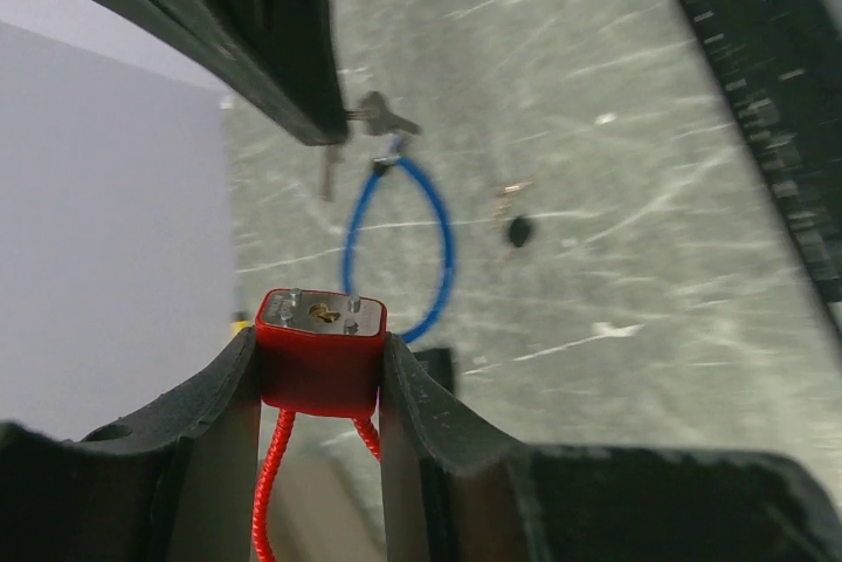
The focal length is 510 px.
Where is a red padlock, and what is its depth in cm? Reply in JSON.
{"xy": [319, 328], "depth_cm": 12.6}
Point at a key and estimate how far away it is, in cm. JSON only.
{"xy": [381, 122], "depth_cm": 63.7}
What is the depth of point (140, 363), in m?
0.740
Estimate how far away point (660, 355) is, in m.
0.381
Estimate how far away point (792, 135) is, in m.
0.329
